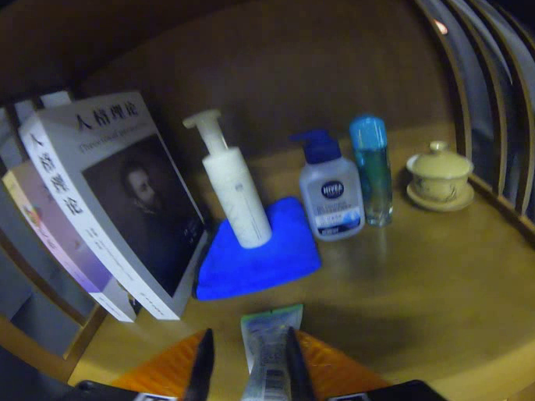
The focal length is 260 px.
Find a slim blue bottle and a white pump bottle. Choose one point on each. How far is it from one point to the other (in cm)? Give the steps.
Slim blue bottle: pixel (372, 168), depth ≈ 22.6 cm
White pump bottle: pixel (233, 188), depth ≈ 25.4 cm
Offset across the image ≈ 13.9 cm
Depth offset = 25.4 − 22.6 = 2.8 cm
Straight-line distance = √(offset across the image² + depth offset²) = √(13.9² + 2.8²) = 14.2 cm
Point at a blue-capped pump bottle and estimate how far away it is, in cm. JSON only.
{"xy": [329, 191], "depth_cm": 23.7}
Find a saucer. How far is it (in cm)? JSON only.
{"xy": [453, 205], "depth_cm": 22.7}
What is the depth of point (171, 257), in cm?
26.3
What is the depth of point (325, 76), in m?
0.246
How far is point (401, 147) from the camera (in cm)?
28.7
